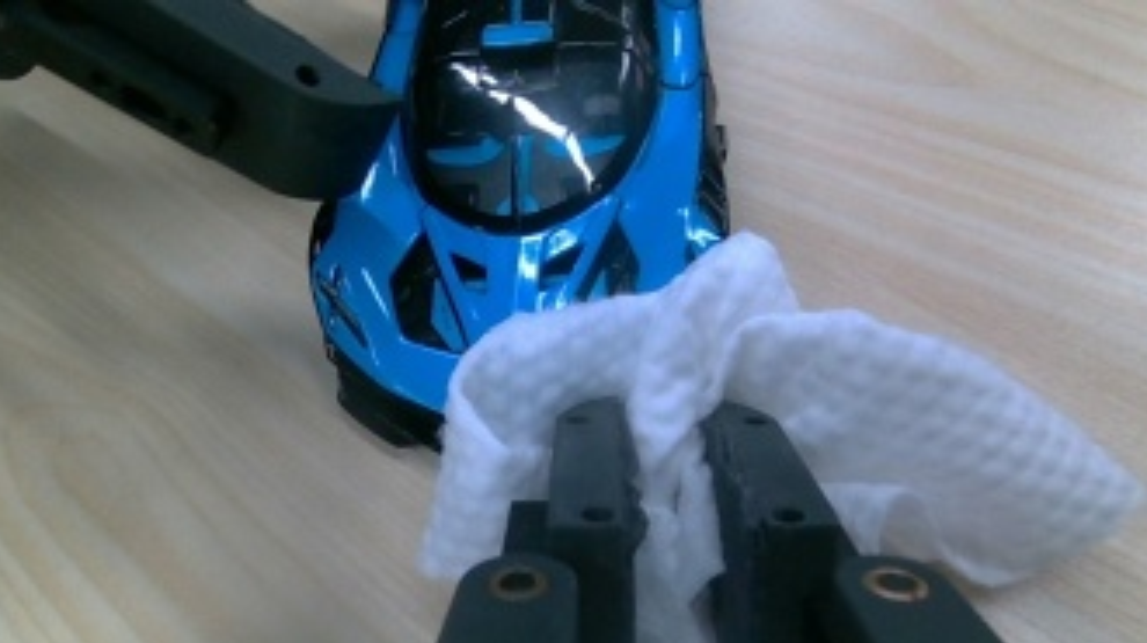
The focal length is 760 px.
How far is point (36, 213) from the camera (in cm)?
16.8
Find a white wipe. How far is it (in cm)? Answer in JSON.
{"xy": [964, 477], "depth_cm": 8.9}
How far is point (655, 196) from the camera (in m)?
0.121
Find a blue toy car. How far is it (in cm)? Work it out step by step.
Location: (540, 199)
Edge pixels: (314, 222), (728, 222)
Size in pixels = 728 - 314 = 414 px
Actual size ≈ 6.7 cm
Distance from the camera = focal length × actual size / size in pixels = 760 × 6.7 / 414 = 12.3 cm
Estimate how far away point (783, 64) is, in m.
0.163
